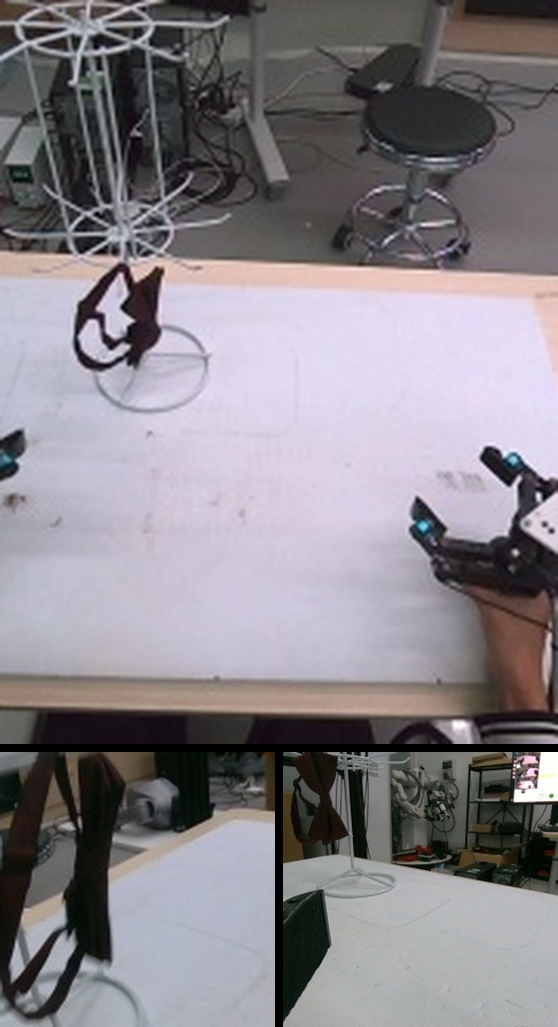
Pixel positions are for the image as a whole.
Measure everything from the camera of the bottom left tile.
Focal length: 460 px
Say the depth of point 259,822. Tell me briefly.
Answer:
Looks like 28.9 inches.
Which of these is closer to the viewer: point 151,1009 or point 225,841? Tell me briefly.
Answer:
Going with point 151,1009.
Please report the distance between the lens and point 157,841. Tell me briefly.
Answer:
That's 94.7 inches.
